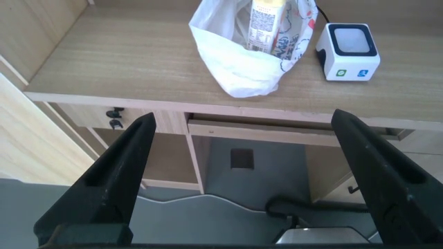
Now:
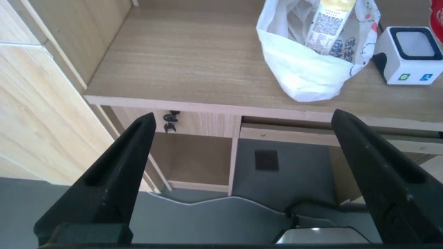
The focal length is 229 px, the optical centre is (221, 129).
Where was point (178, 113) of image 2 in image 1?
[122, 109]
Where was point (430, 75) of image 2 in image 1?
[366, 71]
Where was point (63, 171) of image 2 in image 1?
[30, 168]
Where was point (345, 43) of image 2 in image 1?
[290, 40]
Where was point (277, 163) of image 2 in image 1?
[252, 162]
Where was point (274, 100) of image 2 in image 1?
[211, 96]
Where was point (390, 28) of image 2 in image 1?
[328, 25]
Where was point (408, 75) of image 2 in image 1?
[345, 70]
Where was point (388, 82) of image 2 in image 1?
[327, 78]
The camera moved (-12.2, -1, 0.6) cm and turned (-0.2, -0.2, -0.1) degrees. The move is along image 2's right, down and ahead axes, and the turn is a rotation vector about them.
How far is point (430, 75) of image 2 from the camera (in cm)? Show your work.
Match in image 1: (366, 71)
Lens distortion: small
Corrected for the turn = (366, 71) rotated by (0.2, 0.2, 0.1) degrees = (367, 70)
Parallax in x = 367 - 430 = -63 px
Pixels from centre = 367 - 221 = 146 px
Depth = (focal length × move right - pixels from centre × move ahead) / parallax = (229 × (-12.2) - 146 × 0.6) / (-63) = (-2793.8 - 87.6) / (-63) = -2881.4 / (-63) = 45.7 cm
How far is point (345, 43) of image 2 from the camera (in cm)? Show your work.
Match in image 1: (290, 40)
Lens distortion: small
Corrected for the turn = (290, 40) rotated by (0.2, 0.2, 0.1) degrees = (291, 39)
Parallax in x = 291 - 345 = -54 px
Pixels from centre = 291 - 221 = 70 px
Depth = (focal length × move right - pixels from centre × move ahead) / parallax = (229 × (-12.2) - 70 × 0.6) / (-54) = (-2793.8 - 42) / (-54) = -2835.8 / (-54) = 52.5 cm
